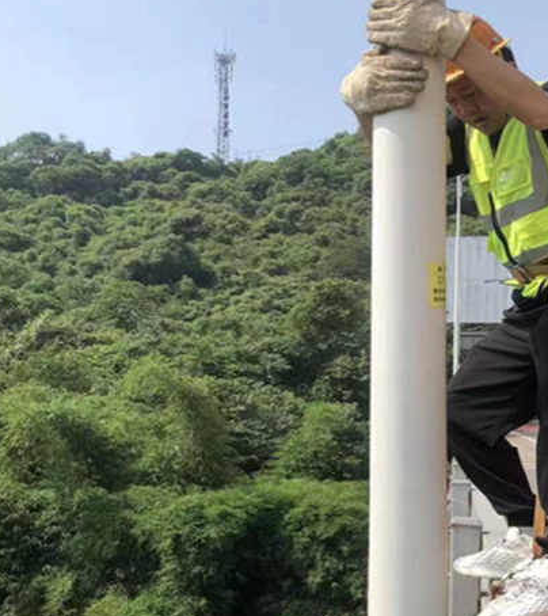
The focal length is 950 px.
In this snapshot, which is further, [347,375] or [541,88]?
[347,375]

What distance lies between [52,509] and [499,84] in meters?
11.7

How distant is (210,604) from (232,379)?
6700mm

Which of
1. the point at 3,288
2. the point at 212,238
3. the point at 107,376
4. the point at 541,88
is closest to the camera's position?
the point at 541,88

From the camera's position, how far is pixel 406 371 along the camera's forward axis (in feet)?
7.06

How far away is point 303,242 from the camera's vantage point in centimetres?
3278

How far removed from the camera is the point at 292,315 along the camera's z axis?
2005 cm

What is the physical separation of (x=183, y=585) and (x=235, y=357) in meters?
8.06

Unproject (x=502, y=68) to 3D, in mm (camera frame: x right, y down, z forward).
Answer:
(513, -536, 2123)

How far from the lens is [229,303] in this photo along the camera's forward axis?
1024 inches

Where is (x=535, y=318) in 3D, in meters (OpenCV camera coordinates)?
(0.67, 0.03, 2.40)

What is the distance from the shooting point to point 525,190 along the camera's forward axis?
2.32 meters

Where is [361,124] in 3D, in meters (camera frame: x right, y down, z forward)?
(0.22, -0.46, 2.40)

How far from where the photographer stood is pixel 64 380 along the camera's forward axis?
18.0 metres

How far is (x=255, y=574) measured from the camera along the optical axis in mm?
12490

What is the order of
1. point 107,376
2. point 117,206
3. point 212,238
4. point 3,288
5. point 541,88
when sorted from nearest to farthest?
point 541,88 → point 107,376 → point 3,288 → point 212,238 → point 117,206

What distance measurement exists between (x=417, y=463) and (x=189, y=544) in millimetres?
10037

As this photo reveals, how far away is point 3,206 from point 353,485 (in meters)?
30.9

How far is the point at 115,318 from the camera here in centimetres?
2397

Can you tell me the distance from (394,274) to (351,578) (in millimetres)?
10342

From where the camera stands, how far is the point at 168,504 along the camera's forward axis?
1254 centimetres

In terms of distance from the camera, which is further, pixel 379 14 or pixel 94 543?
pixel 94 543
